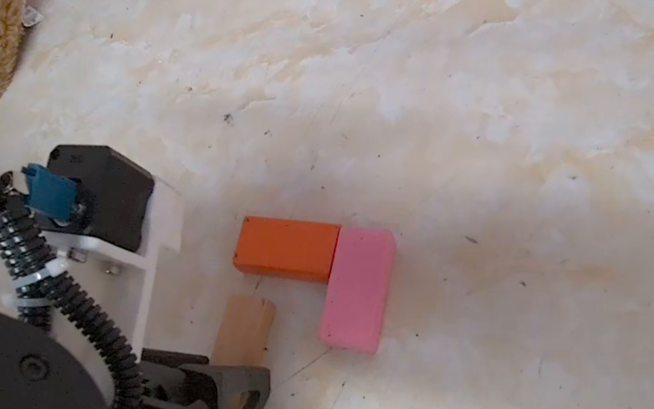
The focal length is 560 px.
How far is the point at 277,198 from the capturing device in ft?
1.15

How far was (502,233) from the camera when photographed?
29.7 centimetres

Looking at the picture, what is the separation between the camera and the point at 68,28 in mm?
485

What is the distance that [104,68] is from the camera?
1.477 feet

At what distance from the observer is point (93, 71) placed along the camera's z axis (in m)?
0.45

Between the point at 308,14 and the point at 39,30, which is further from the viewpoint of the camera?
the point at 39,30

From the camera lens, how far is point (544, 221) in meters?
0.29

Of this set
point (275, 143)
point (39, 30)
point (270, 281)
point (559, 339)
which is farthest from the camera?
point (39, 30)

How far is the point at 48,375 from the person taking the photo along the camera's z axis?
11.6 cm

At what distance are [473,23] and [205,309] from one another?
22.6 centimetres

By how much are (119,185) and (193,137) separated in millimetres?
185

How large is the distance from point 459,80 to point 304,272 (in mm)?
139

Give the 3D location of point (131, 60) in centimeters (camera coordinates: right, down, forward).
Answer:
(-14.8, -9.7, 44.2)

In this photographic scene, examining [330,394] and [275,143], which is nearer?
[330,394]

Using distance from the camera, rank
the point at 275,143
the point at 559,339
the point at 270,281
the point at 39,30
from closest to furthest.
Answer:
1. the point at 559,339
2. the point at 270,281
3. the point at 275,143
4. the point at 39,30

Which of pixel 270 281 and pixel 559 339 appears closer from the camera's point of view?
pixel 559 339

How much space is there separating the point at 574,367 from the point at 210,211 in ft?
0.74

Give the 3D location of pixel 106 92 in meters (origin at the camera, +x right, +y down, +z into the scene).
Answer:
(-0.167, -0.075, 0.437)

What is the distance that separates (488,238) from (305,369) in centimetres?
11.5

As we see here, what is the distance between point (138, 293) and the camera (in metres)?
0.21

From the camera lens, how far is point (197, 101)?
40.4cm

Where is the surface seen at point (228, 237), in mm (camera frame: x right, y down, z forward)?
(-61, 21, 347)

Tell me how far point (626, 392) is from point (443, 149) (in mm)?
151
